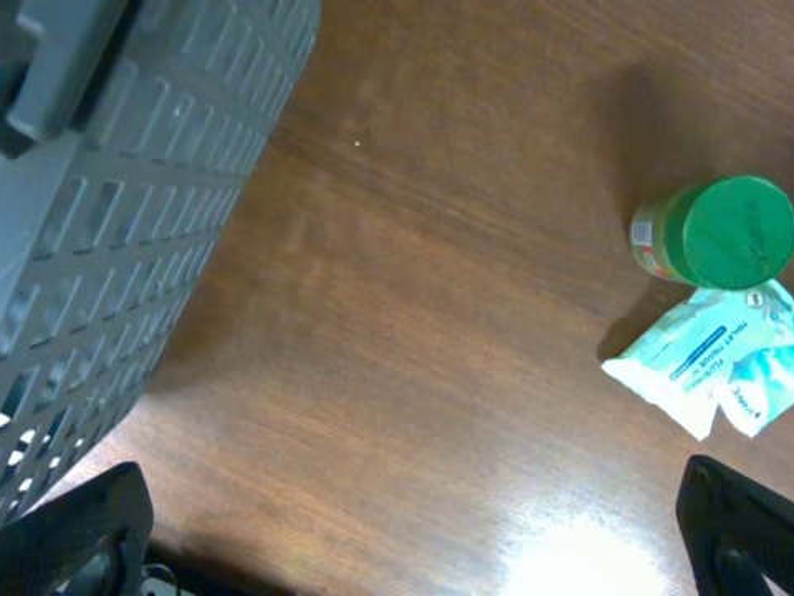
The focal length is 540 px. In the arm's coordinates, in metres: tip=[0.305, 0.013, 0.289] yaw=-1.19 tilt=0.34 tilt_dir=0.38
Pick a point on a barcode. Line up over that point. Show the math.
Barcode: pixel (642, 225)
Where the gripper would land: (417, 299)
Offset right in the picture ≈ 0.152 m
Offset up in the picture ≈ 0.056 m
Picture right, in the arm's axes = (cos(yaw), sin(yaw)) = (cos(-1.19), sin(-1.19)) = (0.372, -0.928)
Picture up, in the arm's axes = (-sin(yaw), cos(yaw)) = (0.928, 0.372)
Move = offset right × picture right + offset up × picture up = 0.152 × (0.372, -0.928) + 0.056 × (0.928, 0.372) = (0.109, -0.120) m
Goal = tip + move = (0.305, 0.013) + (0.109, -0.120) = (0.414, -0.107) m
Length of the move = √(0.109² + (-0.120)²) = 0.162 m
Already lined up (within 0.02 m)? 0.162 ≥ 0.02, so no
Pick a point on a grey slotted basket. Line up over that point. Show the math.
Grey slotted basket: pixel (91, 225)
Where the gripper would land: (417, 299)
Offset right in the picture ≈ -0.110 m
Offset up in the picture ≈ 0.047 m
Picture right, in the arm's axes = (cos(yaw), sin(yaw)) = (cos(-1.19), sin(-1.19)) = (0.372, -0.928)
Picture up, in the arm's axes = (-sin(yaw), cos(yaw)) = (0.928, 0.372)
Move = offset right × picture right + offset up × picture up = -0.110 × (0.372, -0.928) + 0.047 × (0.928, 0.372) = (0.003, 0.120) m
Goal = tip + move = (0.305, 0.013) + (0.003, 0.120) = (0.308, 0.133) m
Length of the move = √(0.003² + 0.120²) = 0.120 m
Already lined up (within 0.02 m)? 0.120 ≥ 0.02, so no
